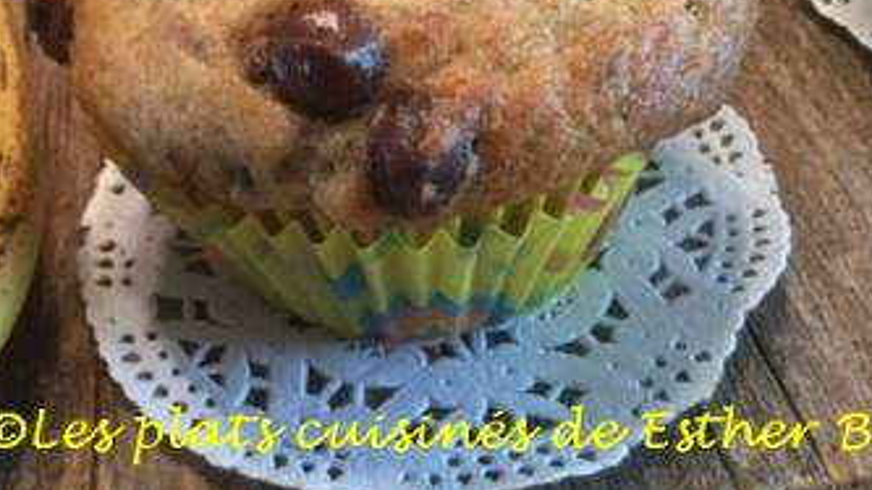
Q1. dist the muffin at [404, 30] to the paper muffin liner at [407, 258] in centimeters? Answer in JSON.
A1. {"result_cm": 2.9}

